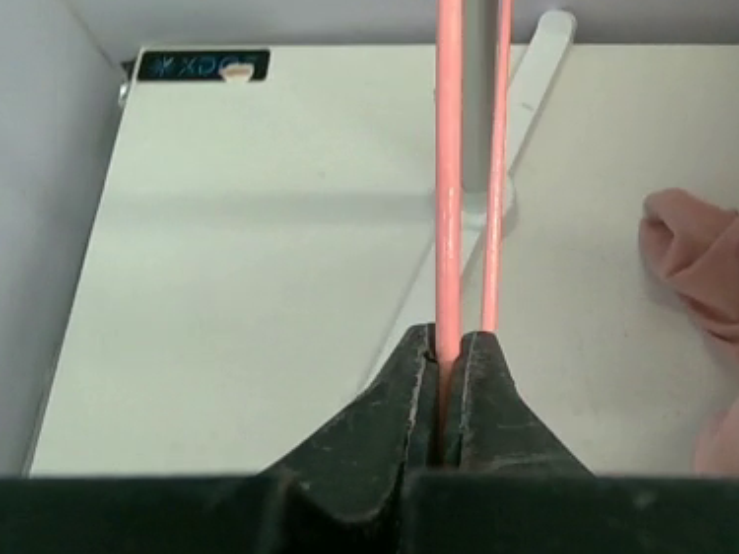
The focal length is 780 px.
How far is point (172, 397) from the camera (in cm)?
52.7
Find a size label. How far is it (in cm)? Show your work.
Location: (158, 64)
Edge pixels: (138, 67), (268, 64)
Apparent size = sqrt((268 - 138)^2 + (67 - 64)^2) = 130 px
Actual size ≈ 11.2 cm
Distance = focal length * actual size / apparent size = 780 * 11.2 / 130 = 67.2 cm
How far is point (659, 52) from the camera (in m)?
0.646
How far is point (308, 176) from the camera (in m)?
0.601
